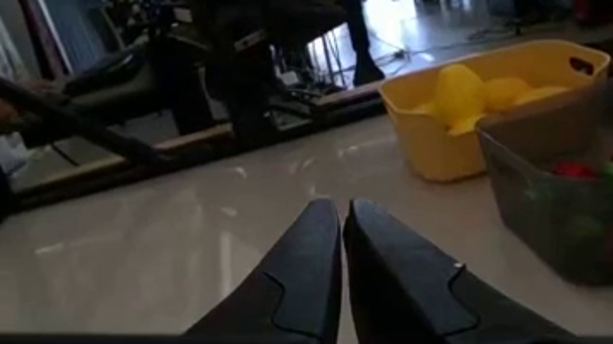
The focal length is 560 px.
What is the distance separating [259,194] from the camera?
0.602 m

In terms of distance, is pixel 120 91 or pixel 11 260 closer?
pixel 11 260

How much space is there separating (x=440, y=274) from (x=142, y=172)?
2.323 feet

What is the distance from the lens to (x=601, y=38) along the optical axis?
3.532m

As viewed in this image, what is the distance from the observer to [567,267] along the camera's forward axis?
359mm

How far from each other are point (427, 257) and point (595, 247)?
0.997 feet

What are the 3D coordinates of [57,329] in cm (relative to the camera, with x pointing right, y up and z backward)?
(-20.4, -12.8, -45.7)

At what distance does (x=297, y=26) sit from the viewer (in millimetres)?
570

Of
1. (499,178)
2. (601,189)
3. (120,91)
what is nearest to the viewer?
(601,189)

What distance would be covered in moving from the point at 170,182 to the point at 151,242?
0.488ft

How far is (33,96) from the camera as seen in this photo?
0.702 m

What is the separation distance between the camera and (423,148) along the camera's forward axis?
51.7 centimetres

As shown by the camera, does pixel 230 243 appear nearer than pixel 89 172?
Yes

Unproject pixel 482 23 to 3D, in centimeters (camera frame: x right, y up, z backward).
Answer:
(140.6, 119.9, -440.7)

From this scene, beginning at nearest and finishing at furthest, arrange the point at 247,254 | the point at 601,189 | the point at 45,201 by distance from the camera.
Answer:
the point at 601,189 < the point at 247,254 < the point at 45,201

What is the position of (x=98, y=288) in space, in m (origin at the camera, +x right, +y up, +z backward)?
(-0.188, -0.104, -0.502)

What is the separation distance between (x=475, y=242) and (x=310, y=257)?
37.4 cm

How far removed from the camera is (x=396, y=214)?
1.622 ft

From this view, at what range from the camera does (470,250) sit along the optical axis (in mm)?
421

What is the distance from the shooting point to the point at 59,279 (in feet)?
1.763

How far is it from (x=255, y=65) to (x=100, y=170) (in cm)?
26.8

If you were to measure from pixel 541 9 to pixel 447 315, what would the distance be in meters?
4.761

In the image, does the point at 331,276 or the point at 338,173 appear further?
the point at 338,173
